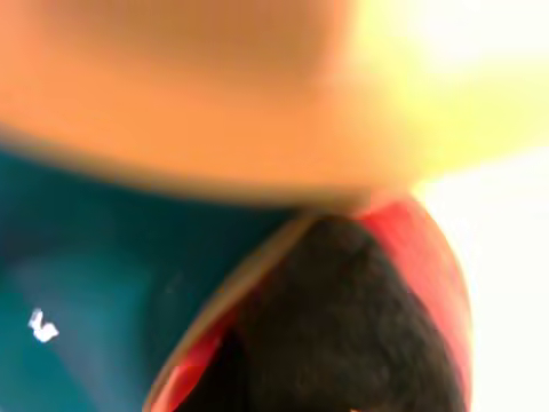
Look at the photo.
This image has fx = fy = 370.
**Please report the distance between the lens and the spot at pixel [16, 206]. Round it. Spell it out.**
eight centimetres

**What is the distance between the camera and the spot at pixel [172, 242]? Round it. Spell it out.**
eight centimetres

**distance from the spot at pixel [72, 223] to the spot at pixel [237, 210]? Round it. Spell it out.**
four centimetres

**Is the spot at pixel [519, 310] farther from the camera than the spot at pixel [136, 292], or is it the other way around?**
the spot at pixel [519, 310]

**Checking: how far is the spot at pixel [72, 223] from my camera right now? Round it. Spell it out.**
eight centimetres

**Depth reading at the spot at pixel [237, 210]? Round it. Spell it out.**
eight centimetres

